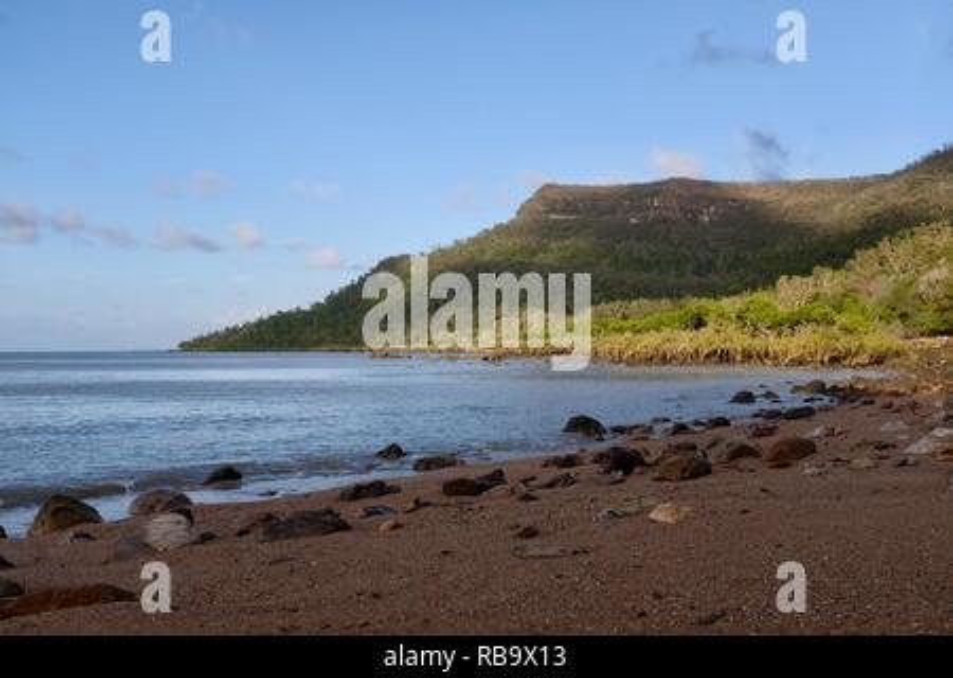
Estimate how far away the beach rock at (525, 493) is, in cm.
1291.8
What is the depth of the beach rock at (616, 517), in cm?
1007.8
